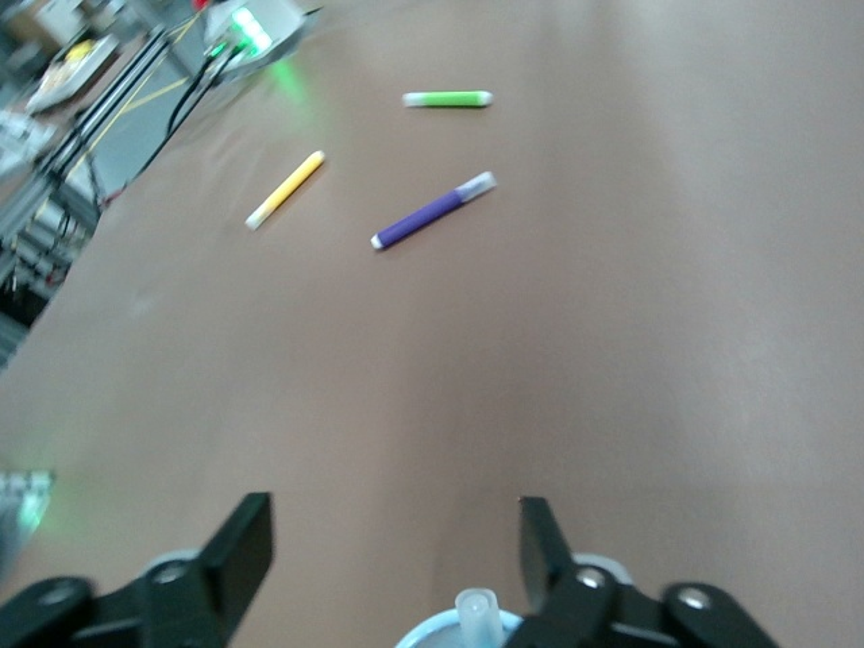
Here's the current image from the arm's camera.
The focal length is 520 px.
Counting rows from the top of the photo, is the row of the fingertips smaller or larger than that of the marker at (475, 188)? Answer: Larger
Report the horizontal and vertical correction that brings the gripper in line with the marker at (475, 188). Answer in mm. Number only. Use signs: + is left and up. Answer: -53, 152
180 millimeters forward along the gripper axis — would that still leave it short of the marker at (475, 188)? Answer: Yes
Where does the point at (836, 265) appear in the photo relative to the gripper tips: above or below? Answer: Above
